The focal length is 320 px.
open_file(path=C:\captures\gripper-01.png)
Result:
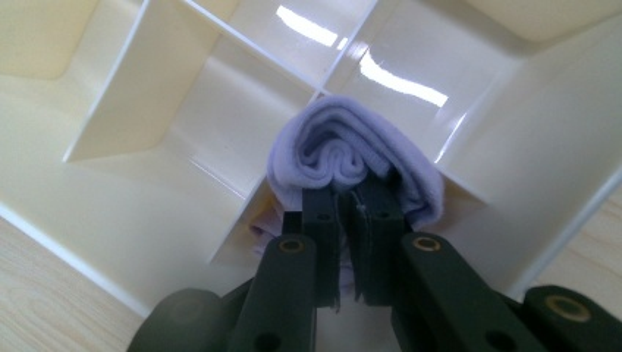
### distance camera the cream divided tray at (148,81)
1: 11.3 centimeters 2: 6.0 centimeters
1

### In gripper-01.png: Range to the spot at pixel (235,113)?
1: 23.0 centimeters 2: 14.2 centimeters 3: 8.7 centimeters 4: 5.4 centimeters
2

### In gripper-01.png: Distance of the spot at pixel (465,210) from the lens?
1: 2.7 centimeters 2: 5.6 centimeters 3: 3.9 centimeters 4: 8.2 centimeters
4

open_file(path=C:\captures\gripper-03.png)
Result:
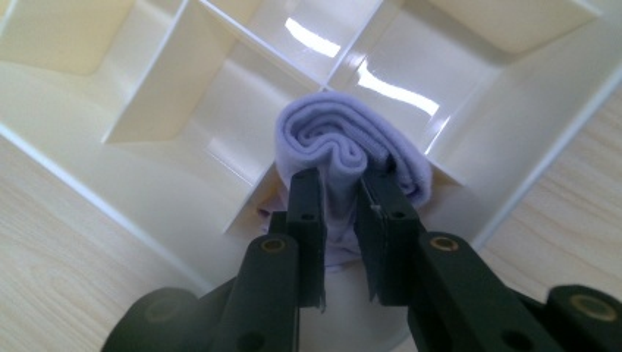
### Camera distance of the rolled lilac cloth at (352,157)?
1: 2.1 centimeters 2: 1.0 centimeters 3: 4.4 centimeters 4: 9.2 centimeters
4

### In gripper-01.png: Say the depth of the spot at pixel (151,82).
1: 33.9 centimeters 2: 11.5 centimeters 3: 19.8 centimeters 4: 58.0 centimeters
2

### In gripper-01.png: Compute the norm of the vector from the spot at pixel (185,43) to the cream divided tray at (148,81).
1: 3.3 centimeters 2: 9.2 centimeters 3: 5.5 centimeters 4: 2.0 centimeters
4

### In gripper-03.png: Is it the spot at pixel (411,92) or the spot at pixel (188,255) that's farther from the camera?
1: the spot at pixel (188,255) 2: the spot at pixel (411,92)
2

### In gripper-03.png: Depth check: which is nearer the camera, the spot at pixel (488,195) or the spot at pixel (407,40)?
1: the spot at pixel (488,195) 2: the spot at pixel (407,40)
1

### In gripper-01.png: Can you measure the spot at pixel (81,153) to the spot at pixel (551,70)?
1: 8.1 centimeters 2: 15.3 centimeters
2

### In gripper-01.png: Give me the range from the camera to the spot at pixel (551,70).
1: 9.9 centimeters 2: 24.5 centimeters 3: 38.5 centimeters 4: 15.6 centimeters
1

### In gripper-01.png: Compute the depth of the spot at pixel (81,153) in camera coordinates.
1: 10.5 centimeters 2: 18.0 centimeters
1

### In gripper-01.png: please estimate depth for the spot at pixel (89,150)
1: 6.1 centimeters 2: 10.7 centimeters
2

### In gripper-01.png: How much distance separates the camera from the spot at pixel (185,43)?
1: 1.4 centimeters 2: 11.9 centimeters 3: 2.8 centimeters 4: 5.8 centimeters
2

